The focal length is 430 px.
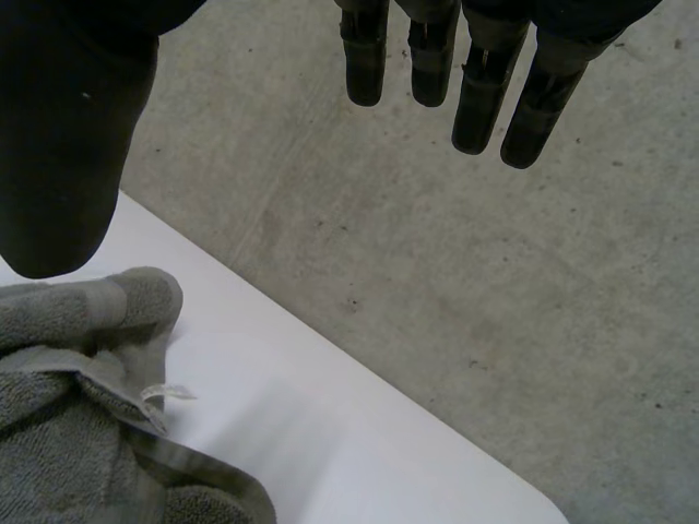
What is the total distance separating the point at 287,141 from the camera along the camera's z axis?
2.187 ft

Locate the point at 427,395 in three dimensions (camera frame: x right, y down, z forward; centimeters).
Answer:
(12.8, 21.5, 67.2)

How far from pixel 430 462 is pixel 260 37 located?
2.147 feet

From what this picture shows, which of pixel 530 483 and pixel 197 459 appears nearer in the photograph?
pixel 197 459

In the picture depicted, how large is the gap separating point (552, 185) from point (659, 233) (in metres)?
0.15

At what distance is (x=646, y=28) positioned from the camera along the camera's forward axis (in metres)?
0.52

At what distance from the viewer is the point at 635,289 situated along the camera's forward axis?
0.57 meters

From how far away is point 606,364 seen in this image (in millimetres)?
598

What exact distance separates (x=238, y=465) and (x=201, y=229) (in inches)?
17.39

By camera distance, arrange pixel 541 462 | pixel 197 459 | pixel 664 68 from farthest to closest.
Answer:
pixel 541 462
pixel 664 68
pixel 197 459

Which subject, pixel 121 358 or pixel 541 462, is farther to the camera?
pixel 541 462

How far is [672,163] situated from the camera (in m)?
0.54

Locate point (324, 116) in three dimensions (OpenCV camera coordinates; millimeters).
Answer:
(-31, -213, 645)

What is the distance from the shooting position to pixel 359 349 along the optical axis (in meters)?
0.69

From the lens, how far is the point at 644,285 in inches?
22.43

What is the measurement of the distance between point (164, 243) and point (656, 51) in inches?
28.55

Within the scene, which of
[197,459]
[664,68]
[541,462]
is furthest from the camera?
[541,462]

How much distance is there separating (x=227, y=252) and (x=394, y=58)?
1.314 ft

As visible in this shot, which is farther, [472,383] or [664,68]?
[472,383]

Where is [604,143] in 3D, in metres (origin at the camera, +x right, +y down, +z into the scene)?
(0.337, -0.150, 0.555)

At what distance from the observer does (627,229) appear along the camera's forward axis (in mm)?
565

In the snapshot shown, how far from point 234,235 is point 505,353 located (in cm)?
46.3

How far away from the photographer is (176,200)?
73.4 cm
